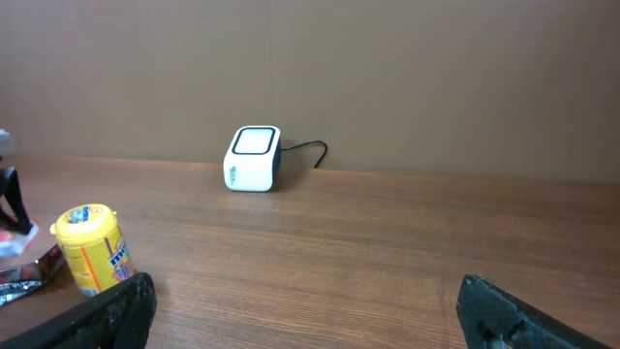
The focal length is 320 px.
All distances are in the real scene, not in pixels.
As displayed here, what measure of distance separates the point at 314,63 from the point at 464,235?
38.8cm

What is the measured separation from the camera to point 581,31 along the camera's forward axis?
0.487 m

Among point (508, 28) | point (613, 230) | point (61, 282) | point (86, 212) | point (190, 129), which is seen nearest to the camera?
point (86, 212)

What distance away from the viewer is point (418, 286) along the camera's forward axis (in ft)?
1.150

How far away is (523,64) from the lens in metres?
0.521

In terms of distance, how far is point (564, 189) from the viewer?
54.0cm

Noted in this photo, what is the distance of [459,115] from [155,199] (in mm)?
573

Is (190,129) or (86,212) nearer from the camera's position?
(86,212)

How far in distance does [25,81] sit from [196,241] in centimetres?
66.1

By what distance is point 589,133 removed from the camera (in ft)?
1.785

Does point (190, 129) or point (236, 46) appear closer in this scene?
point (236, 46)

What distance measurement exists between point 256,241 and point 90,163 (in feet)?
1.789

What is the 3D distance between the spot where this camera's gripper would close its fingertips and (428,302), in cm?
28.5

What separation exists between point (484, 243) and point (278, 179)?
362 millimetres

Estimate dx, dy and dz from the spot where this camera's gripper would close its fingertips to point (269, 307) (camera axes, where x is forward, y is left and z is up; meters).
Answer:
(0.235, 0.039, -0.106)

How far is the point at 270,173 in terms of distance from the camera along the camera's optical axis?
0.551 meters

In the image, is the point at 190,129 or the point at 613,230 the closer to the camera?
the point at 613,230

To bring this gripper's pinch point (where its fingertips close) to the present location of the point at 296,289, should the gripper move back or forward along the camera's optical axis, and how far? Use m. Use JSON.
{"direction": "forward", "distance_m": 0.257}

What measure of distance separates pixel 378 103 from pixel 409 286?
1.173ft

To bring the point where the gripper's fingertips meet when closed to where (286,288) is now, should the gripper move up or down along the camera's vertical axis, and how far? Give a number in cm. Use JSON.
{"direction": "down", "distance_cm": 9.5}

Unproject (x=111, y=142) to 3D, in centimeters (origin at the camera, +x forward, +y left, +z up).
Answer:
(75.8, 47.4, 7.4)

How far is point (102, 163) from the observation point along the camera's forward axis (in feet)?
2.399

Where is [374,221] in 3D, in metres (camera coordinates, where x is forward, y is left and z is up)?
(0.471, -0.101, -0.072)

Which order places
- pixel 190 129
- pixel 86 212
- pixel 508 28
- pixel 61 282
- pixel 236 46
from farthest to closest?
pixel 190 129
pixel 236 46
pixel 508 28
pixel 61 282
pixel 86 212

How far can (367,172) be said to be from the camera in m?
0.660

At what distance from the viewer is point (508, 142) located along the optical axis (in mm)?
578

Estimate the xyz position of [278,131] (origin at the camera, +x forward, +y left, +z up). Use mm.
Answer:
(605, 55, 81)
